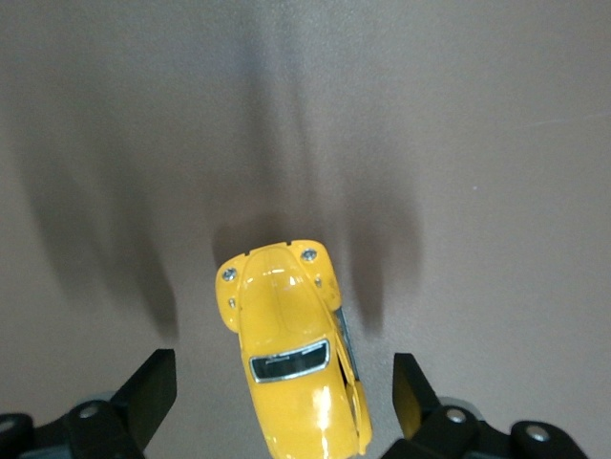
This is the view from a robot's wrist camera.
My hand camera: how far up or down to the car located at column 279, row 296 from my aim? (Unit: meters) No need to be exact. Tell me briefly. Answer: Should be 0.04 m up.
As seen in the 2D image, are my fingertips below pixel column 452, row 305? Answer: Yes.
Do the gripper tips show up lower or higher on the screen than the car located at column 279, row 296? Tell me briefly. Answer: The gripper tips are lower in the frame.
